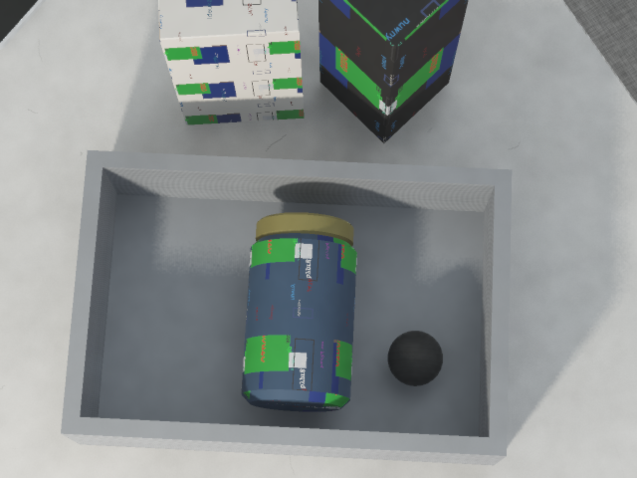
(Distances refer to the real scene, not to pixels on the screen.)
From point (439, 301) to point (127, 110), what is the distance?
0.28 metres

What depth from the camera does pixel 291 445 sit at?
3.079 feet

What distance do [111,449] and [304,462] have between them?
0.458 feet

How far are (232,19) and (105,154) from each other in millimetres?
151

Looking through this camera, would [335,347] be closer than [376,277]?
Yes

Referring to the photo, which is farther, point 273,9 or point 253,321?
point 253,321

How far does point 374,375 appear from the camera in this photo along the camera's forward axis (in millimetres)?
1020

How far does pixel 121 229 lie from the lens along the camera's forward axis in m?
1.05

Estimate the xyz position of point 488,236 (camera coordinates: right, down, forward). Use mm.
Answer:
(122, -2, 1007)

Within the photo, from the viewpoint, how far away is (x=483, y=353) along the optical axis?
3.291ft

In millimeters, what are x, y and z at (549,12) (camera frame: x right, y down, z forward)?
(181, -177, 1090)

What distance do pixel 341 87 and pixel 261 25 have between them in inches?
5.86

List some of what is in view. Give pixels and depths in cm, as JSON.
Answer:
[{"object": "ball", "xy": [415, 358], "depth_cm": 98.3}]

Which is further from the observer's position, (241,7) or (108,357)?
(108,357)

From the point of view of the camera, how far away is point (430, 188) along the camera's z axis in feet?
3.27

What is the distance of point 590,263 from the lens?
1.04m

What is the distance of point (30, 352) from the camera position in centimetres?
102.9

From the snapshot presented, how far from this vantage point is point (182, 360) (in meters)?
1.02
